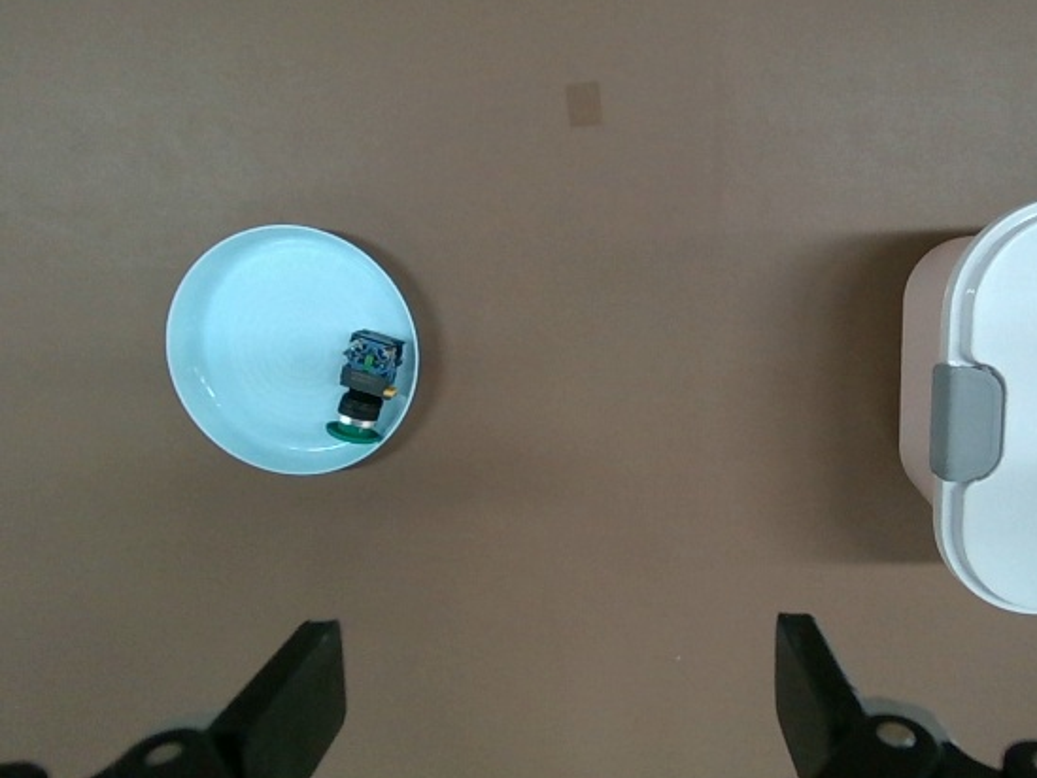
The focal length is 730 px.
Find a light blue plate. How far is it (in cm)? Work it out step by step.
Pixel: (267, 312)
Opposite edges: (167, 349), (416, 349)
Apparent size = 416 - 167 = 249 px
Actual size ≈ 18.4 cm
Depth = focal length · actual size / apparent size = 730 · 18.4 / 249 = 53.9 cm
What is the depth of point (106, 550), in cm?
58.2
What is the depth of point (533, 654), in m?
0.589
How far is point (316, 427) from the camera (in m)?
0.559
